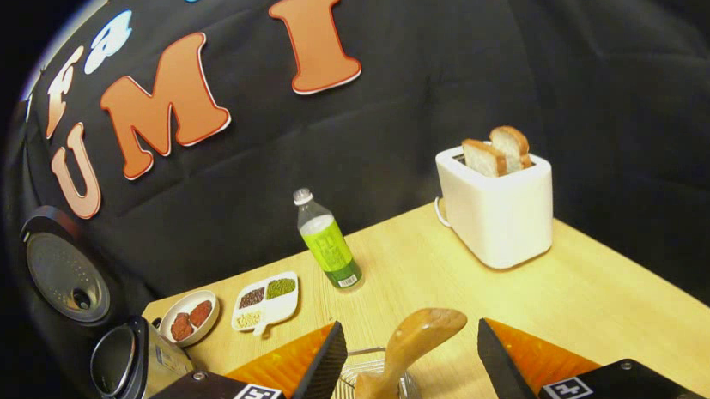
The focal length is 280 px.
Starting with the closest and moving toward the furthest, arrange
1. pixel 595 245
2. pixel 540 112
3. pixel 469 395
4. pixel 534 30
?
pixel 469 395, pixel 595 245, pixel 534 30, pixel 540 112

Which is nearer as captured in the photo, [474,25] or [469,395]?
[469,395]

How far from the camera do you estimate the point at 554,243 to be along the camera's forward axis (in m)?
0.344

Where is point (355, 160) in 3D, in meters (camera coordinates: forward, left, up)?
(0.626, 0.001, 0.101)

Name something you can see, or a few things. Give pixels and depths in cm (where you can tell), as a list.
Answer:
- wooden spoon [408, 357]
- small round bowl [189, 317]: 50.9 cm
- green-labelled bottle [326, 241]: 41.3 cm
- white toaster [498, 211]: 29.9 cm
- light wooden table [609, 301]: 20.0 cm

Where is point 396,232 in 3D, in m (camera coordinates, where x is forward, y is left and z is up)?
(0.579, -0.088, -0.082)

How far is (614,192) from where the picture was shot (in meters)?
0.444

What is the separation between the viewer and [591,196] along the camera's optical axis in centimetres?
51.7

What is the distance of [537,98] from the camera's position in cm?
58.5

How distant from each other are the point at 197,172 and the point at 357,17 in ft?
1.790

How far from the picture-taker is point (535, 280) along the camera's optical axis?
301 mm

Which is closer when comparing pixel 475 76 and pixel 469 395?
pixel 469 395

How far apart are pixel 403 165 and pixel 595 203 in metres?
0.535

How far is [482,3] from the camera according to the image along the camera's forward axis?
0.481 m

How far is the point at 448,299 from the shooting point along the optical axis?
0.343 m

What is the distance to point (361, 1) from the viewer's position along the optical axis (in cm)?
47.9

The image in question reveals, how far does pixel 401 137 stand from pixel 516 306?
477mm

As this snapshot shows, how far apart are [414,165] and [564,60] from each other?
1.648 feet
